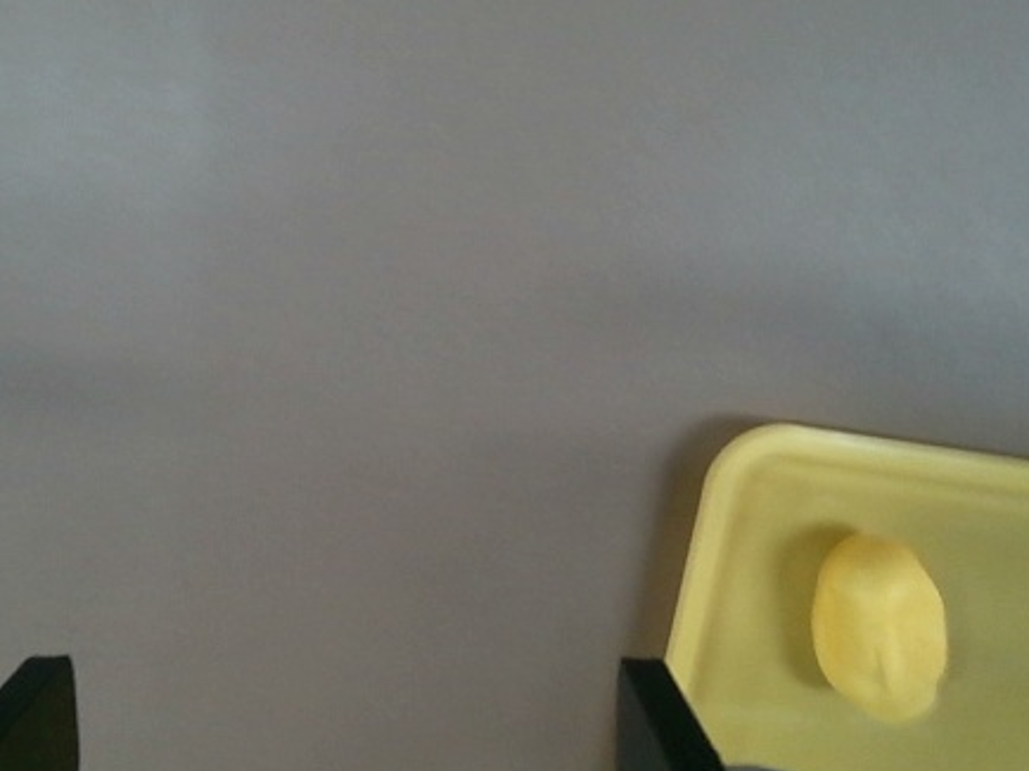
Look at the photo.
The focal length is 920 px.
The estimated width of the potato located at [880, 615] is 59 mm.
Tip to tip, the potato located at [880, 615] measures about 86 mm.
